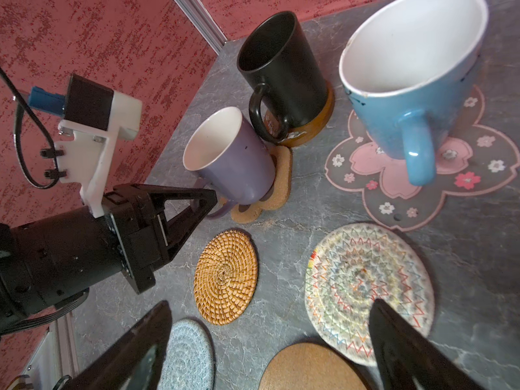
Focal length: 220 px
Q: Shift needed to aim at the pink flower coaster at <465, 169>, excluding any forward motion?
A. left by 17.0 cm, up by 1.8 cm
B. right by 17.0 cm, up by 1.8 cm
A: B
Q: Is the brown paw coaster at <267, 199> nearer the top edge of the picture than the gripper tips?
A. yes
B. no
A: A
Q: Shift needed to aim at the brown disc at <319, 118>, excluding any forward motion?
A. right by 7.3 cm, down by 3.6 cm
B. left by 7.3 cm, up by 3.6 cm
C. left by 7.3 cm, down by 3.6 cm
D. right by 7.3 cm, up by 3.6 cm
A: D
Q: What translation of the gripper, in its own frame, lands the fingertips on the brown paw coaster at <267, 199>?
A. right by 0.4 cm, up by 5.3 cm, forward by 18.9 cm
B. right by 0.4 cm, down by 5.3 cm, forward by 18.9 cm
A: B
